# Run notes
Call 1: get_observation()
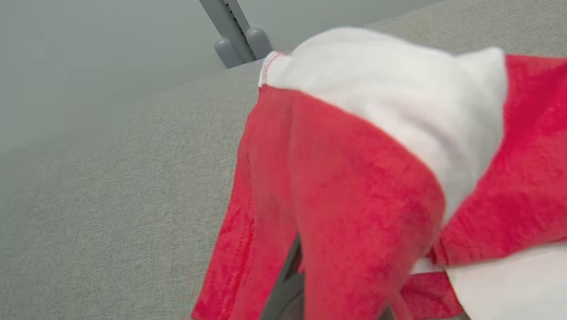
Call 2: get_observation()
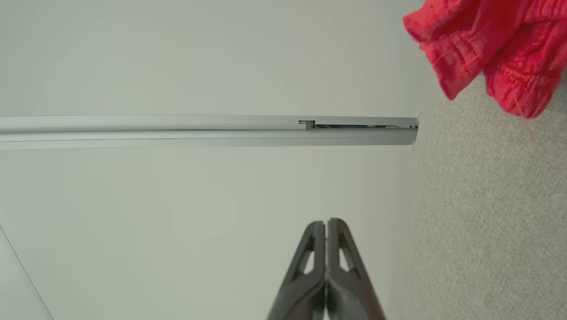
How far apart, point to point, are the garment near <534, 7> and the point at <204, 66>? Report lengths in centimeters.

roughly 65.9 centimetres

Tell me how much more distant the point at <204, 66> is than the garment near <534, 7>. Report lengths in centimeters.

The point at <204, 66> is 59.4 centimetres farther back.

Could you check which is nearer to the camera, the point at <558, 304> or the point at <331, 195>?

The point at <558, 304>, I think.

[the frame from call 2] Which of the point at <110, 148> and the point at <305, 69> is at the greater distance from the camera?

That's the point at <110, 148>.

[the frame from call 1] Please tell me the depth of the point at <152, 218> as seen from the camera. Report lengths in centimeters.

I'd estimate 28.5 centimetres.

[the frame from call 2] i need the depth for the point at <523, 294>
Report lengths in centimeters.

About 17.4 centimetres.

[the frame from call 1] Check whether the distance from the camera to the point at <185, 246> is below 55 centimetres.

yep

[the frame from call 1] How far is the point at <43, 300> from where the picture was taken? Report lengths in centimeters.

Estimated at 27.9 centimetres.

